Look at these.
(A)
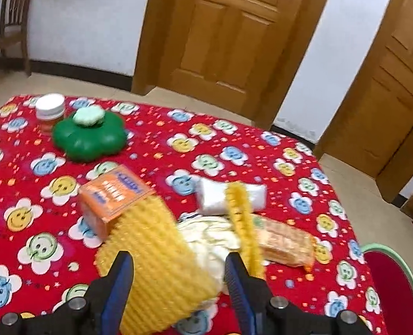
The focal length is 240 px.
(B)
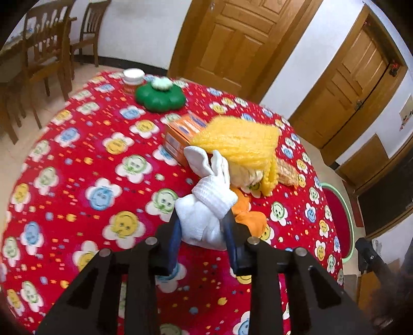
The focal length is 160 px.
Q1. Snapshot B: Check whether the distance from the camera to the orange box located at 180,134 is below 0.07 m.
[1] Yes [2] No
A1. [2]

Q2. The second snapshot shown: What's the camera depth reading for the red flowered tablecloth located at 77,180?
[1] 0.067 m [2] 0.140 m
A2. [2]

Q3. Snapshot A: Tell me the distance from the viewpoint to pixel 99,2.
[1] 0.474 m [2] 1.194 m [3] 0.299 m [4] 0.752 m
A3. [2]

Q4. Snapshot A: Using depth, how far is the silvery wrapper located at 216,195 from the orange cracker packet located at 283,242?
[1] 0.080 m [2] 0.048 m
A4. [1]

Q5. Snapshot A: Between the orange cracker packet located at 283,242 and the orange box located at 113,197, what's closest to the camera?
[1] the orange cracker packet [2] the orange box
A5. [2]

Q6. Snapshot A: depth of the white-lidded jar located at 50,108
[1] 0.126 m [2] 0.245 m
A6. [2]

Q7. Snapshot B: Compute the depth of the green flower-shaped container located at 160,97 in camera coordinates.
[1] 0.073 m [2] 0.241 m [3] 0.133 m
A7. [2]

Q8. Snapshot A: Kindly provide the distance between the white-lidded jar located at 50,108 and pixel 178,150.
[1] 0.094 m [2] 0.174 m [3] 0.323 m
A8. [2]

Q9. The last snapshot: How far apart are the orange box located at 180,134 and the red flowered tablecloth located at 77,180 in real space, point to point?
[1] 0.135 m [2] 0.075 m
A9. [1]

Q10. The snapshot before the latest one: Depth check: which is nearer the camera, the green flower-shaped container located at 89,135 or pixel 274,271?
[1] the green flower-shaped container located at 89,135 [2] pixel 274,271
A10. [2]

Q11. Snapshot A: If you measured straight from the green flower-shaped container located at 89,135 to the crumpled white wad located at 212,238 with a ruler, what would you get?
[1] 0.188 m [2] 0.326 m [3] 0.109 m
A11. [1]

